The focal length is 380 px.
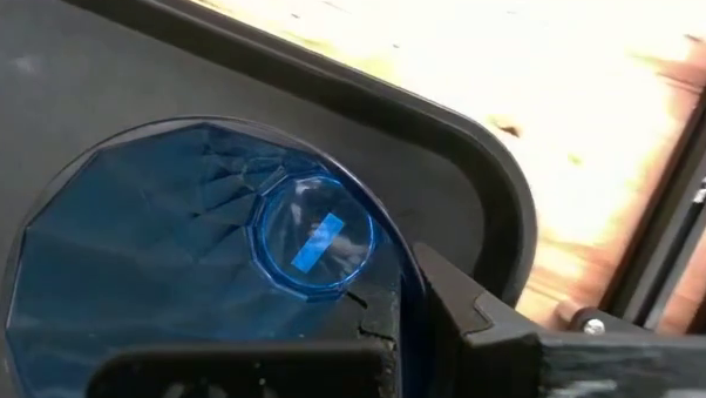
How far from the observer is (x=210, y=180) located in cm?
13.6

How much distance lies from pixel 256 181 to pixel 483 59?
0.492ft

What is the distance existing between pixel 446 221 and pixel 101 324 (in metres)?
0.168

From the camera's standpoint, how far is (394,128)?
0.212m

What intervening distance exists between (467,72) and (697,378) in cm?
20.1

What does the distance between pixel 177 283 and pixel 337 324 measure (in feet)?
0.300

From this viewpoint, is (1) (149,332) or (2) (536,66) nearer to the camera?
(1) (149,332)

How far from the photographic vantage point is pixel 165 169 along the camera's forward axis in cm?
13.5

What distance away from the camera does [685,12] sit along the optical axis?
204 millimetres

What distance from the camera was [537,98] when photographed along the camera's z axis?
0.212 metres

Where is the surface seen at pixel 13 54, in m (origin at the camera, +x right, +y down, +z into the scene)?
(-0.187, -0.079, 0.215)

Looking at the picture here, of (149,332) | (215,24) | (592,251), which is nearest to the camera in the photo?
(149,332)

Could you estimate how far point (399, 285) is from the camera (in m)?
0.079

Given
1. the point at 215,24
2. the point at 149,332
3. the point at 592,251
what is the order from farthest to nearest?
the point at 592,251 → the point at 215,24 → the point at 149,332

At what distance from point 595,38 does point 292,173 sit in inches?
7.58

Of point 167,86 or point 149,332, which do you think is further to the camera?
point 167,86

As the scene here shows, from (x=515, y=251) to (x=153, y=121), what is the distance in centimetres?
21.4

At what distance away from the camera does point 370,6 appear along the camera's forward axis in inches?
8.23

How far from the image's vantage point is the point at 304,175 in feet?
0.440

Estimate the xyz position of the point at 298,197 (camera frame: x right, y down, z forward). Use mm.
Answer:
(-19, 0, 134)

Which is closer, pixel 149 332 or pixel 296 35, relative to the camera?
pixel 149 332

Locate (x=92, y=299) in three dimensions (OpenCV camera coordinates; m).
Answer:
(-0.088, 0.034, 0.131)

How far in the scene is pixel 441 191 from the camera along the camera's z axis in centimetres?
21.9
